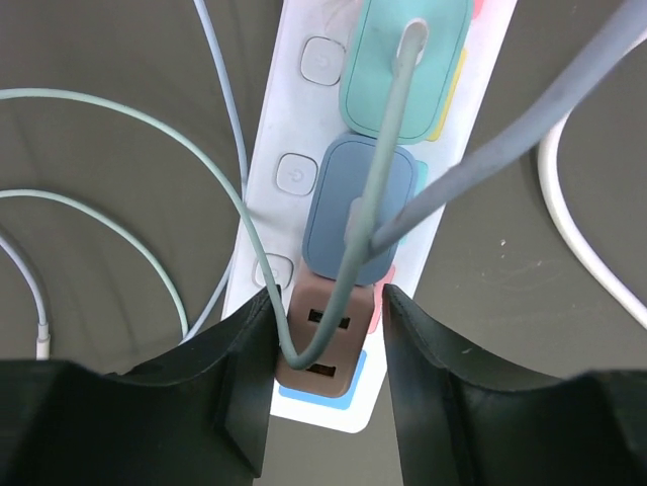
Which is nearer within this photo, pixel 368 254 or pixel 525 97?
pixel 368 254

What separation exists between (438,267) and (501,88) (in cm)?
8.5

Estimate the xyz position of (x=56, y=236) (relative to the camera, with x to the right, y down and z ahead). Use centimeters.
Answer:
(-13.8, -0.4, 19.8)

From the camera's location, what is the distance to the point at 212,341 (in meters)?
0.092

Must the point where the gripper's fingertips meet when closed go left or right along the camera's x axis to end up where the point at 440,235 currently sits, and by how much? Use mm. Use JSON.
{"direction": "right", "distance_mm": 52}

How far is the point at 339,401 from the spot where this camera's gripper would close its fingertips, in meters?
0.066

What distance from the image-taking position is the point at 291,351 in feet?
0.402

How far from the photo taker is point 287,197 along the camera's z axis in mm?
156

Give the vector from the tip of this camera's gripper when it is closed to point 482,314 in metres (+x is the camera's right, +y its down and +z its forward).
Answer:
(0.078, 0.017, 0.051)

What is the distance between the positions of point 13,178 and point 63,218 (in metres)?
0.029

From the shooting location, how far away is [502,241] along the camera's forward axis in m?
0.189

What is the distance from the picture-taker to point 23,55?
0.567 feet

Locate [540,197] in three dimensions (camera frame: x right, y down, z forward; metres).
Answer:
(0.098, -0.021, 0.182)

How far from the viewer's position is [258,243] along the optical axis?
0.161 metres

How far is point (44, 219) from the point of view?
19.5cm

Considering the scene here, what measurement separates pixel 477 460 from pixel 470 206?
0.142 meters

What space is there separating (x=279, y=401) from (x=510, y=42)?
0.189m

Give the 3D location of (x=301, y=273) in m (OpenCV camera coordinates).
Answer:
(-0.009, 0.010, 0.129)

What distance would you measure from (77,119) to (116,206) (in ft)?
0.138

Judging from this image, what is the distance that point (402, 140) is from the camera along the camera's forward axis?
0.133 meters

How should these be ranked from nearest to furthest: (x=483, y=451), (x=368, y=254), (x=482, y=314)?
(x=483, y=451) → (x=368, y=254) → (x=482, y=314)

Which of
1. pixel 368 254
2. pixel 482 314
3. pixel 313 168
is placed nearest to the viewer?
pixel 368 254

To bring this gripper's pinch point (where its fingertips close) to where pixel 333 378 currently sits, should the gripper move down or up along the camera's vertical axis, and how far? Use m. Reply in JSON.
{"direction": "down", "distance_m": 0.024}

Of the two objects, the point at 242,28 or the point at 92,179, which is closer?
the point at 242,28

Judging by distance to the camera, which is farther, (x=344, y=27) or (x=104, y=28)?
(x=104, y=28)

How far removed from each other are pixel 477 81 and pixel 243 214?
0.102 meters

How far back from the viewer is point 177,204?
0.624 ft
